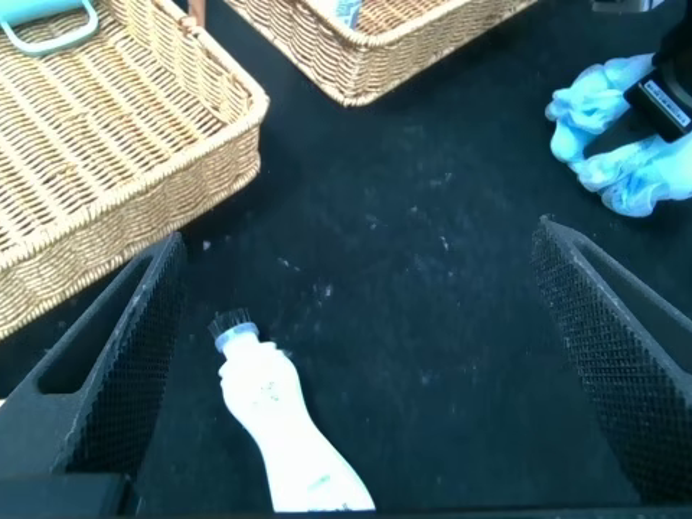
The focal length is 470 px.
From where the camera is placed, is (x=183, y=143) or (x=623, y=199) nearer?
(x=183, y=143)

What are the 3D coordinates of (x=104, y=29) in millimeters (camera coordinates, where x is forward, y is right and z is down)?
(379, -204, -194)

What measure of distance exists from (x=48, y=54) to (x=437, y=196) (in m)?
0.332

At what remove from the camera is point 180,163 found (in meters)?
0.271

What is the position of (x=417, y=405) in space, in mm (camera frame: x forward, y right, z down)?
(299, 45, 93)

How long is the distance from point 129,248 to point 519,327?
275 millimetres

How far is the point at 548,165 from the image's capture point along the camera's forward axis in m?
0.425

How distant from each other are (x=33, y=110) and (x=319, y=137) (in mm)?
217

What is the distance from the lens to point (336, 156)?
38.0 cm

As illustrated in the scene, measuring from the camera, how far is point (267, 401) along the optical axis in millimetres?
249

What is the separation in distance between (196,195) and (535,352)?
0.259 m

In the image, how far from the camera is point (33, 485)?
59 mm

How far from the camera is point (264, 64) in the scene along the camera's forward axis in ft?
1.351

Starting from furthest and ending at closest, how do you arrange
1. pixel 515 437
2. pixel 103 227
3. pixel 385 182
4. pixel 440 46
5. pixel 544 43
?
1. pixel 544 43
2. pixel 440 46
3. pixel 385 182
4. pixel 515 437
5. pixel 103 227

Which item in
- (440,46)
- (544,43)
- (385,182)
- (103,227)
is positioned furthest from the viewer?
(544,43)

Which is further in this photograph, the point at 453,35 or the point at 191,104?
the point at 453,35

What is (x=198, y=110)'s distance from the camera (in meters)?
0.363

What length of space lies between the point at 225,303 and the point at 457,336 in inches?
6.31

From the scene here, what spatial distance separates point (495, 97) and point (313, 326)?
0.975ft

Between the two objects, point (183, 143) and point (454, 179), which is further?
point (454, 179)

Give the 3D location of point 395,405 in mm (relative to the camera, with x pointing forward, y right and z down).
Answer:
(296, 31, 92)

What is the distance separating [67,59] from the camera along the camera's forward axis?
35.9 cm

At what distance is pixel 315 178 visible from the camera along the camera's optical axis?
1.199 feet
